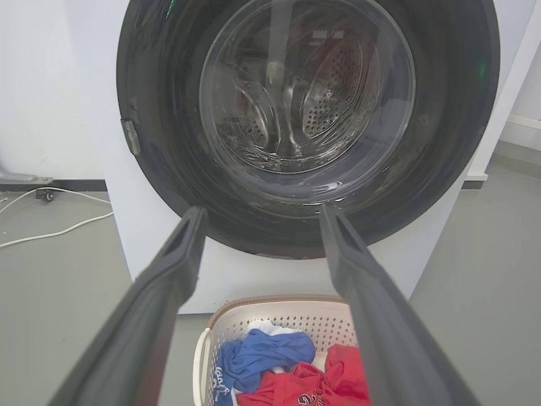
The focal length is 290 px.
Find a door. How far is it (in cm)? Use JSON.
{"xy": [453, 108], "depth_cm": 38.6}
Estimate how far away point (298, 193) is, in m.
0.493
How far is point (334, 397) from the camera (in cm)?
42.7
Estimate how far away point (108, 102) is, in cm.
38.5
